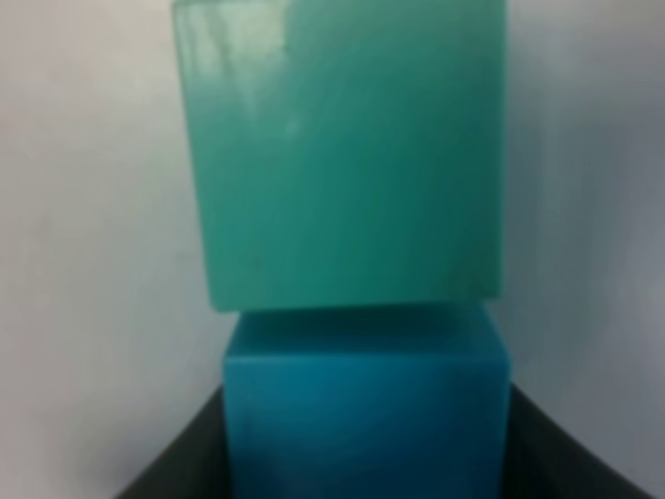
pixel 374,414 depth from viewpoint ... 10 centimetres
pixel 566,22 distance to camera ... 11 centimetres
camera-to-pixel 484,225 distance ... 8 centimetres
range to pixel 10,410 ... 13 centimetres
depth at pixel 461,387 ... 10 centimetres
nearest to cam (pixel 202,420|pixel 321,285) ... pixel 321,285
